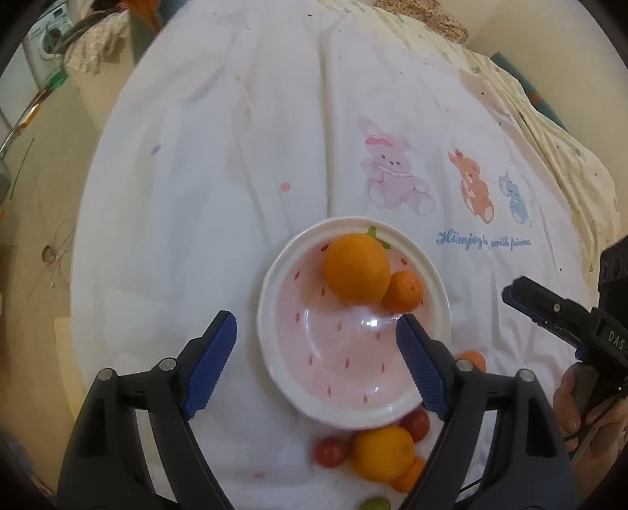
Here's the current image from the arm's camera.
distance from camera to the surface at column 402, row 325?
10.7 cm or so.
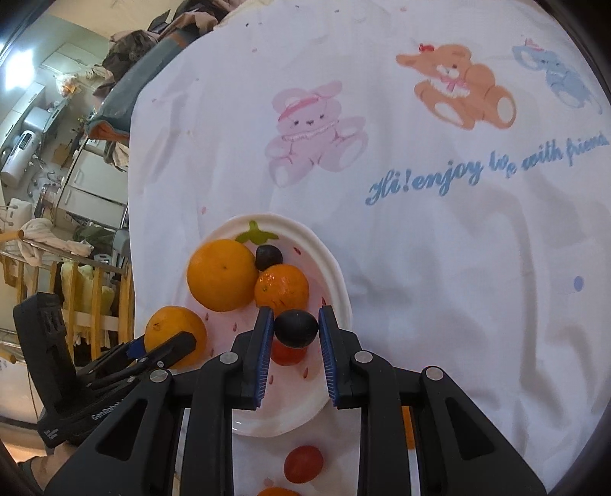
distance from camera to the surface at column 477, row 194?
12.3 cm or so.
